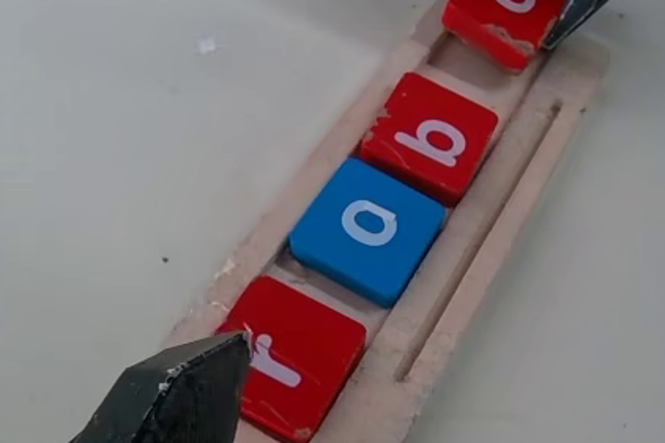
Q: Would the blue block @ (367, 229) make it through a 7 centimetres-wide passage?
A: yes
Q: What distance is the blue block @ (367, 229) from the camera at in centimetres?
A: around 16.2 centimetres
